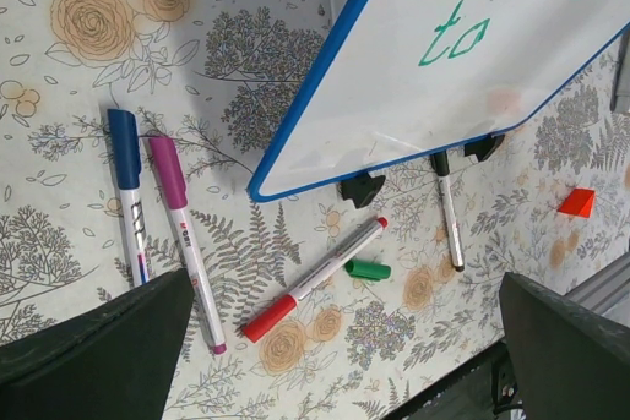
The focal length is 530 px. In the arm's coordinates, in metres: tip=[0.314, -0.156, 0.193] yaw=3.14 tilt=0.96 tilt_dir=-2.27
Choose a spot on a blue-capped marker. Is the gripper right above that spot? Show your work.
Blue-capped marker: pixel (121, 119)
Where the gripper would land: (121, 204)
Error right in the image ≈ 0.002 m
Error up in the image ≈ 0.045 m
Image right, in the arm's axes = (cos(yaw), sin(yaw)) = (cos(3.14), sin(3.14)) = (-1.000, 0.002)
Image up, in the arm's axes = (-sin(yaw), cos(yaw)) = (-0.002, -1.000)
Move = error right · image right + error up · image up = 0.002 · (-1.000, 0.002) + 0.045 · (-0.002, -1.000) = (-0.002, -0.045) m
New position = tip + move = (0.314, -0.156) + (-0.002, -0.045) = (0.312, -0.201) m
Length of the move = √((-0.002)² + (-0.045)²) = 0.045 m
Lined up (within 0.02 m)? 0.045 ≥ 0.02, so no
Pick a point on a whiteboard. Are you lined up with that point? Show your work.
Whiteboard: pixel (494, 0)
Where the gripper would land: (121, 204)
Error right in the image ≈ 0.140 m
Error up in the image ≈ 0.102 m
Image right, in the arm's axes = (cos(yaw), sin(yaw)) = (cos(3.14), sin(3.14)) = (-1.000, 0.002)
Image up, in the arm's axes = (-sin(yaw), cos(yaw)) = (-0.002, -1.000)
Move = error right · image right + error up · image up = 0.140 · (-1.000, 0.002) + 0.102 · (-0.002, -1.000) = (-0.140, -0.102) m
New position = tip + move = (0.314, -0.156) + (-0.140, -0.102) = (0.174, -0.258) m
Length of the move = √((-0.140)² + (-0.102)²) = 0.173 m
Lined up (within 0.02 m)? 0.173 ≥ 0.02, so no
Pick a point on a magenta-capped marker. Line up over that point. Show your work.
Magenta-capped marker: pixel (162, 145)
Where the gripper would land: (121, 204)
Error right in the image ≈ 0.023 m
Error up in the image ≈ 0.031 m
Image right, in the arm's axes = (cos(yaw), sin(yaw)) = (cos(3.14), sin(3.14)) = (-1.000, 0.002)
Image up, in the arm's axes = (-sin(yaw), cos(yaw)) = (-0.002, -1.000)
Move = error right · image right + error up · image up = 0.023 · (-1.000, 0.002) + 0.031 · (-0.002, -1.000) = (-0.023, -0.031) m
New position = tip + move = (0.314, -0.156) + (-0.023, -0.031) = (0.291, -0.187) m
Length of the move = √((-0.023)² + (-0.031)²) = 0.039 m
Lined up before moving (within 0.02 m)? 0.039 ≥ 0.02, so no
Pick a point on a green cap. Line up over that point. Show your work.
Green cap: pixel (371, 272)
Where the gripper would land: (121, 204)
Error right in the image ≈ 0.186 m
Error up in the image ≈ -0.075 m
Image right, in the arm's axes = (cos(yaw), sin(yaw)) = (cos(3.14), sin(3.14)) = (-1.000, 0.002)
Image up, in the arm's axes = (-sin(yaw), cos(yaw)) = (-0.002, -1.000)
Move = error right · image right + error up · image up = 0.186 · (-1.000, 0.002) + (-0.075) · (-0.002, -1.000) = (-0.186, 0.075) m
New position = tip + move = (0.314, -0.156) + (-0.186, 0.075) = (0.128, -0.081) m
Length of the move = √((-0.186)² + 0.075²) = 0.201 m
Lined up before moving (within 0.02 m)? 0.201 ≥ 0.02, so no
